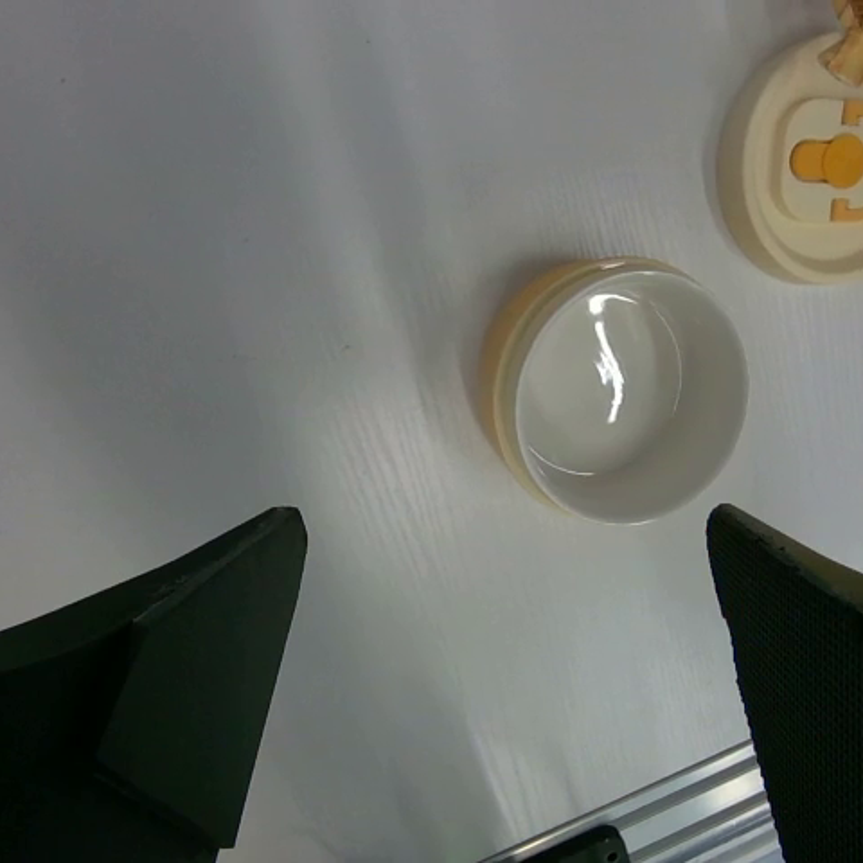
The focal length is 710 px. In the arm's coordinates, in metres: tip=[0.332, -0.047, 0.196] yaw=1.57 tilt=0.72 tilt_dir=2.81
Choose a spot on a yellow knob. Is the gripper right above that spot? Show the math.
Yellow knob: pixel (838, 162)
Spot straight below the gripper: (398, 400)
Gap right in the picture ≈ 0.211 m
Gap up in the picture ≈ 0.107 m
Picture right, in the arm's axes = (cos(yaw), sin(yaw)) = (cos(1.57), sin(1.57)) = (0.001, 1.000)
Picture up, in the arm's axes = (-sin(yaw), cos(yaw)) = (-1.000, 0.001)
Move = gap right × picture right + gap up × picture up = 0.211 × (0.001, 1.000) + 0.107 × (-1.000, 0.001) = (-0.107, 0.211) m
Goal = tip + move = (0.332, -0.047) + (-0.107, 0.211) = (0.225, 0.164) m
Length of the move = √((-0.107)² + 0.211²) = 0.237 m
Lined up (within 0.02 m)? 0.237 ≥ 0.02, so no
